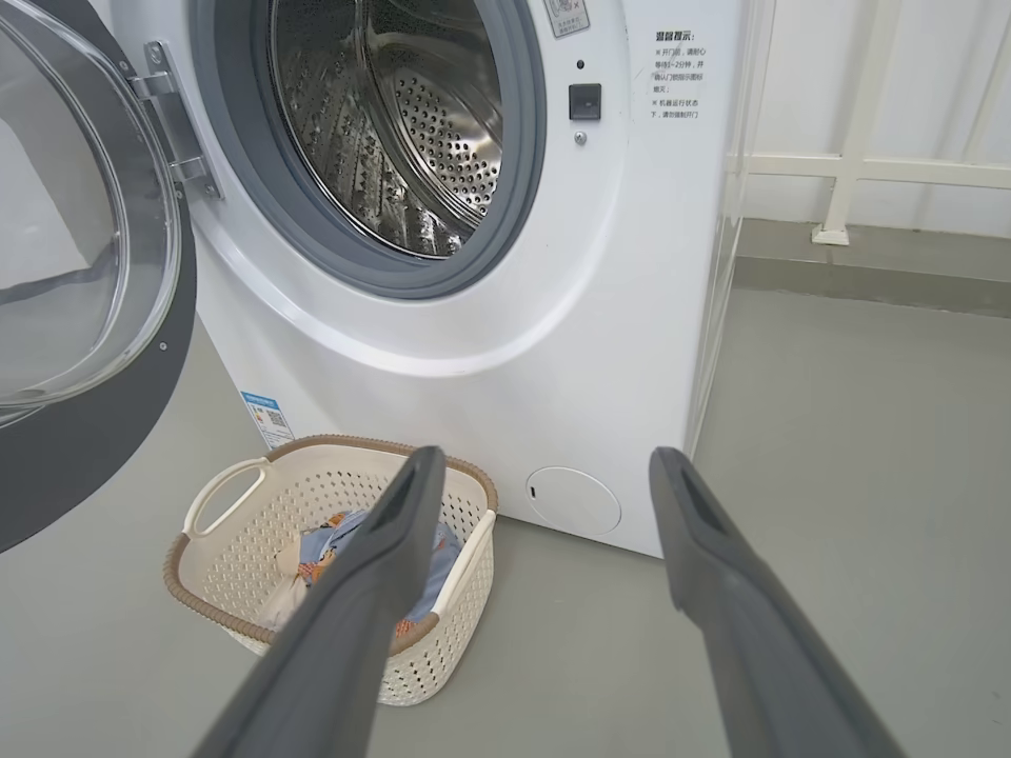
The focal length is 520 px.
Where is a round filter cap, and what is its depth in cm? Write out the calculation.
Position in the image: (573, 499)
Edge pixels: (525, 486), (621, 517)
Size in the image = √((621 − 525)² + (517 − 486)²) = 101 px
Actual size ≈ 10.6 cm
Depth = focal length × actual size ÷ size in the image = 520 × 10.6 ÷ 101 = 54.6 cm
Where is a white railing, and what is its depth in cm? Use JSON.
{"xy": [962, 175], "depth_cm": 89.5}
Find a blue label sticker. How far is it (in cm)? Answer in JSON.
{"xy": [269, 416], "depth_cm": 69.4}
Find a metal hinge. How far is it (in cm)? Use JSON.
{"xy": [174, 127], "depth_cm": 46.3}
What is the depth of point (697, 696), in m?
0.454
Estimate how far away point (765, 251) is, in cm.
102.4
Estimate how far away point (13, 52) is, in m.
0.364
